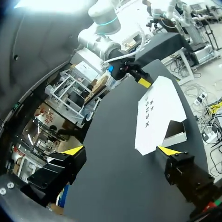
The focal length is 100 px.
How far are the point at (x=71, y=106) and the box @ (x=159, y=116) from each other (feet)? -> About 11 feet.
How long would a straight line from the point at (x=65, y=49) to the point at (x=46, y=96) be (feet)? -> About 8 feet.
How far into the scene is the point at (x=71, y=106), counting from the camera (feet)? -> About 10 feet.
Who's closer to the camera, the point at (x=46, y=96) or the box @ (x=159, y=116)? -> The box @ (x=159, y=116).
